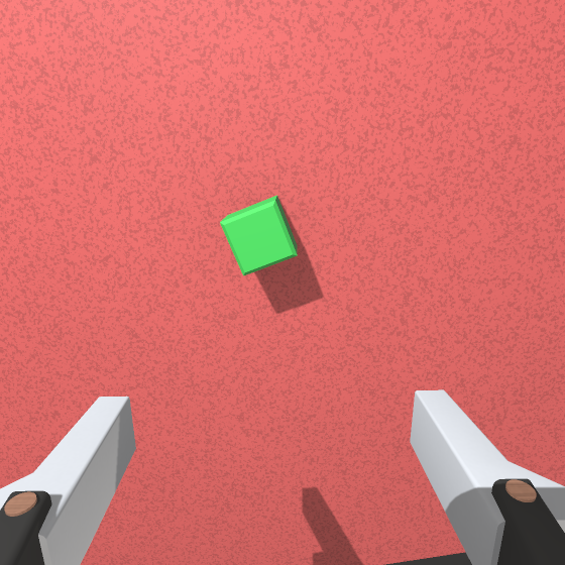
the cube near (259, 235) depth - 6 inches
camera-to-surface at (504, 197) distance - 7 inches
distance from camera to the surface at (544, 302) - 8 inches
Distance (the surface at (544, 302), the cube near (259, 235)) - 6 inches
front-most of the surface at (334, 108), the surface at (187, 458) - the surface at (334, 108)
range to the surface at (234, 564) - 10 inches
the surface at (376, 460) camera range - 9 inches
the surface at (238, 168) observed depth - 7 inches
